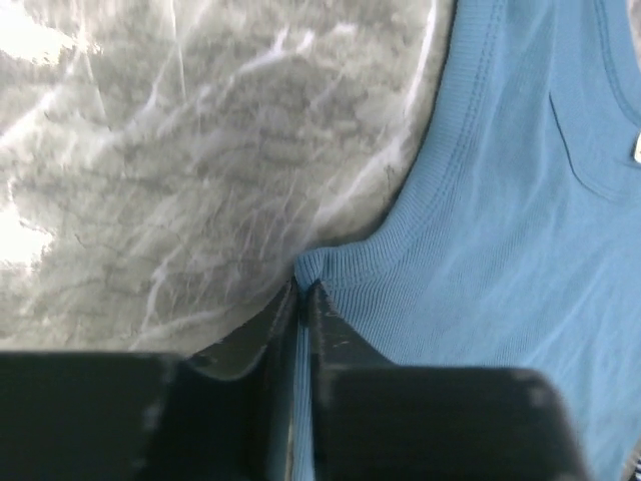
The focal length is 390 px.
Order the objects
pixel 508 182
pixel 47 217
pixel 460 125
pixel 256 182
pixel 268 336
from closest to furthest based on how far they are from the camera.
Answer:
pixel 268 336 < pixel 47 217 < pixel 256 182 < pixel 460 125 < pixel 508 182

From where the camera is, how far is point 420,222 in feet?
0.532

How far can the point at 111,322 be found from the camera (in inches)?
5.07

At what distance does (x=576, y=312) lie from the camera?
0.236 meters

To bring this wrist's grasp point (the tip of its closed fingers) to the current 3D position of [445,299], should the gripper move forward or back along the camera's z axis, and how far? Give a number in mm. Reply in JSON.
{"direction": "forward", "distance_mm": 35}

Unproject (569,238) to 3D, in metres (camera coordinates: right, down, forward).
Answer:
(0.135, -0.002, 0.209)

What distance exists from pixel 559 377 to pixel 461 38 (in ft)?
0.729

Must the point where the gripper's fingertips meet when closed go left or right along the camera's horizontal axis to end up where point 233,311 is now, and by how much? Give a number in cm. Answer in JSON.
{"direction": "left", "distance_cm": 2.6}

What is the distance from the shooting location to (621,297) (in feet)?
0.828

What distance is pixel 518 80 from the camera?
0.530ft

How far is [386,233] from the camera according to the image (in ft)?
0.518

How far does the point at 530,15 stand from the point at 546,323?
162 millimetres

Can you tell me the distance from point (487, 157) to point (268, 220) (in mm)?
98

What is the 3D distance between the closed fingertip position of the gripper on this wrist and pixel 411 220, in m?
0.052

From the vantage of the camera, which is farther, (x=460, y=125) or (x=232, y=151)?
(x=460, y=125)

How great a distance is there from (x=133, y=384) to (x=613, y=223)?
264mm

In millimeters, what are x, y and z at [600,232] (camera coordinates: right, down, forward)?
(159, -6, 219)

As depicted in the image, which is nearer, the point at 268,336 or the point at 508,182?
the point at 268,336

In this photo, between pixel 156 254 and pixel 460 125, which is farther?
pixel 460 125

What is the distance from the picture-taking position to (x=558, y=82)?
6.75 inches

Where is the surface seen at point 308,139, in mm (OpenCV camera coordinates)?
(-3, -36, 135)

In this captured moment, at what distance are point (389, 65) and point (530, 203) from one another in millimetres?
101

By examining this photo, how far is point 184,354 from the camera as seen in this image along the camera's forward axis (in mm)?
143

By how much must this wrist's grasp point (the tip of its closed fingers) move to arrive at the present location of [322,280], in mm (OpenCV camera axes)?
(7, -3, 3)

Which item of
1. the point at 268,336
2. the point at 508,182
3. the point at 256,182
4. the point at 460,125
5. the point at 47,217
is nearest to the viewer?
the point at 268,336

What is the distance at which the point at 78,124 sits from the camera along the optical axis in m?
0.107

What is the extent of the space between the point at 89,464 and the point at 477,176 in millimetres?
168
